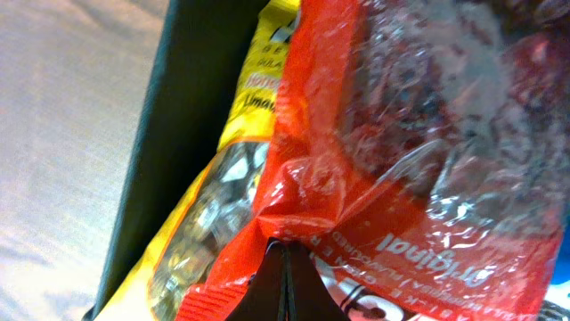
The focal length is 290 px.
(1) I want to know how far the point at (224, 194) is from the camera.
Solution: 0.098 meters
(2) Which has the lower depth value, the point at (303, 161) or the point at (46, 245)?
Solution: the point at (303, 161)
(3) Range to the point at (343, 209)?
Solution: 0.090 meters
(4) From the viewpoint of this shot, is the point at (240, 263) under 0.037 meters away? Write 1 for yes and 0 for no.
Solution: 0
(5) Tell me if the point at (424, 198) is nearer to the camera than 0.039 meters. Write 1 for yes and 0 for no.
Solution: 0
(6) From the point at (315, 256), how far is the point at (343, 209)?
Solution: 0.017 meters
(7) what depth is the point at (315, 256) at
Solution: 0.089 meters
